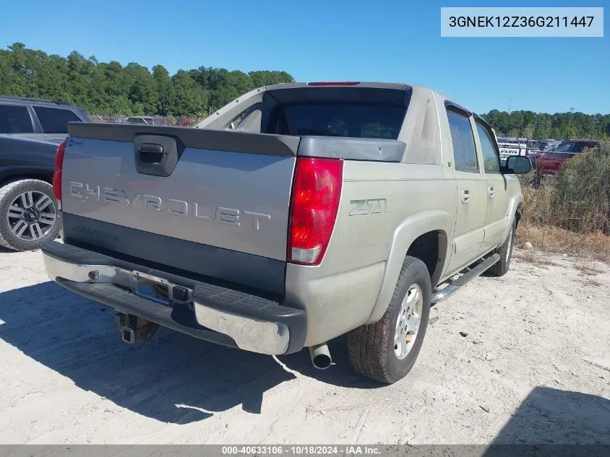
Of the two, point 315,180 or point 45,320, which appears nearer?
point 315,180

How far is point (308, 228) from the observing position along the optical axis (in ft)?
7.80

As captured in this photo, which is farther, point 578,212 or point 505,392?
point 578,212

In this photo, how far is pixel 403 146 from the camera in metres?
2.96

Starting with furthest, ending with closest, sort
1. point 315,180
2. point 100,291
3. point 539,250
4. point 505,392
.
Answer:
point 539,250 > point 505,392 > point 100,291 > point 315,180

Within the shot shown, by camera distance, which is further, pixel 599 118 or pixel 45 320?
pixel 599 118

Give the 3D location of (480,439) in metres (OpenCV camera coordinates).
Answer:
(1.01, 1.22, 2.89)

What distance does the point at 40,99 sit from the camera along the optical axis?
25.1 feet

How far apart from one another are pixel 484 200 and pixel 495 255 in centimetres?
132

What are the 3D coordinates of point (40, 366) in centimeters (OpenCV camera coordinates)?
(-183, 95, 345)

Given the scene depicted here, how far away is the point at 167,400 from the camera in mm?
3093

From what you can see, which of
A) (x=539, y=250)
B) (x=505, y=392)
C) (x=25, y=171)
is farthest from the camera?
(x=539, y=250)

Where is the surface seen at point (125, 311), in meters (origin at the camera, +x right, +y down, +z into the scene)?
(-1.00, 0.46, 2.80)

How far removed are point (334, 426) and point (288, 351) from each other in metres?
0.79

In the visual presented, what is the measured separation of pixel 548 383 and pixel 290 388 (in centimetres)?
188

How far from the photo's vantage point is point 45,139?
7.14 m

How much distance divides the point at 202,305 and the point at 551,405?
2.43 meters

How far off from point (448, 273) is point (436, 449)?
173cm

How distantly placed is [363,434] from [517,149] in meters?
22.2

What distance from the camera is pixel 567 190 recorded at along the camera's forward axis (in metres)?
9.82

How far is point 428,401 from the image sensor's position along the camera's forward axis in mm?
3268

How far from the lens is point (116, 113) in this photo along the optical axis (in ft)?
178

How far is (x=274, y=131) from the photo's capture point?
14.9ft
